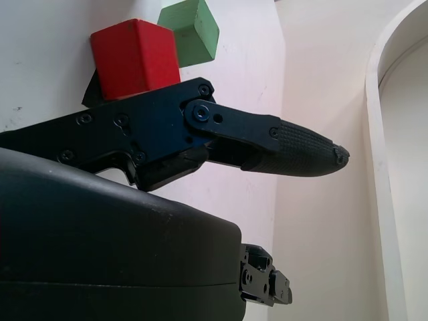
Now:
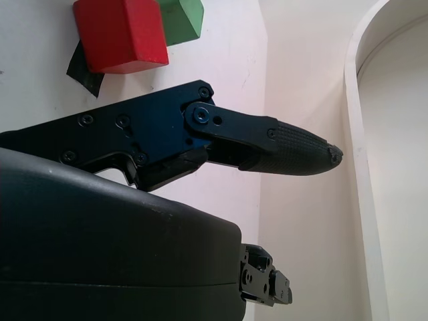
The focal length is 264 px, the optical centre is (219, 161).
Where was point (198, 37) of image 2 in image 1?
[212, 59]
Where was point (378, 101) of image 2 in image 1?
[401, 114]
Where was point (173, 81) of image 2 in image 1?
hidden
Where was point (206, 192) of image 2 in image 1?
[219, 210]
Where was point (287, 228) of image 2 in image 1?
[302, 244]
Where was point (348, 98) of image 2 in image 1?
[369, 111]
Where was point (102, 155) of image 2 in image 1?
on the gripper
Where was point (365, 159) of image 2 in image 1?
[386, 176]
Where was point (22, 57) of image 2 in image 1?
[40, 92]
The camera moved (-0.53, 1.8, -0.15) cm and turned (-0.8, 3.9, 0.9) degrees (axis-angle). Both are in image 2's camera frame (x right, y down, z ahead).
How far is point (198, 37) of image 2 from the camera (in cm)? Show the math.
Match in image 1: (212, 59)
Lens distortion: small
Corrected for the turn = (212, 59) rotated by (0.8, -3.9, -0.9) degrees = (192, 55)
Parallax in y = 55 - 37 = 18 px
Pixels from centre = 55 - 161 = -106 px
Depth = (focal length * move down - pixels from centre * move ahead) / parallax = (264 * 1.8 - (-106) * (-0.15)) / 18 = (475.2 - 15.9) / 18 = 459.3 / 18 = 25.5 cm
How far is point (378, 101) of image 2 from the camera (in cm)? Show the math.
Match in image 1: (401, 114)
Lens distortion: small
Corrected for the turn = (401, 114) rotated by (0.8, -3.9, -0.9) degrees = (375, 110)
Parallax in y = 110 - 101 = 9 px, too small to triangulate
Estimated depth ≈ 61.0 cm
